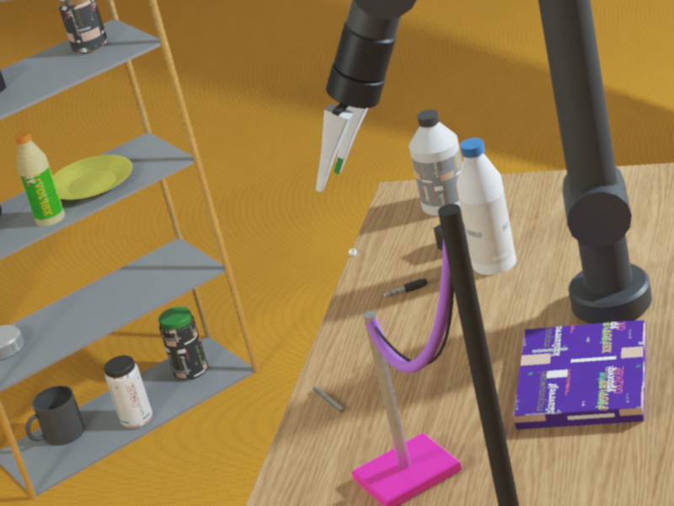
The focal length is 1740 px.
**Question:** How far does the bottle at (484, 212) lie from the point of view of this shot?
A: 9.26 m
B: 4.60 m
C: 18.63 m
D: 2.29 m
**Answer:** D

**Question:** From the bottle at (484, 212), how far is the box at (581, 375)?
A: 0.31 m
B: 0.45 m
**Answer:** A

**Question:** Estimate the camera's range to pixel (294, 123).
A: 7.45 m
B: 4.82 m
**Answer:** B

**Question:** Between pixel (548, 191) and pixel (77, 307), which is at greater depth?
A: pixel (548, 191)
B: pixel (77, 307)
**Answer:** B

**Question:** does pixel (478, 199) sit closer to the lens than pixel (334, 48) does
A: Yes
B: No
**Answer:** A

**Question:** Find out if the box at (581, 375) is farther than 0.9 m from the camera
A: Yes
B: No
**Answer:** A

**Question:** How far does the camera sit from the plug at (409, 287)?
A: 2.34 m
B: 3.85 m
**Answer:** A

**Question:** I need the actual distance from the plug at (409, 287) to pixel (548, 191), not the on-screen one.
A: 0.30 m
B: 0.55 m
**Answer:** A

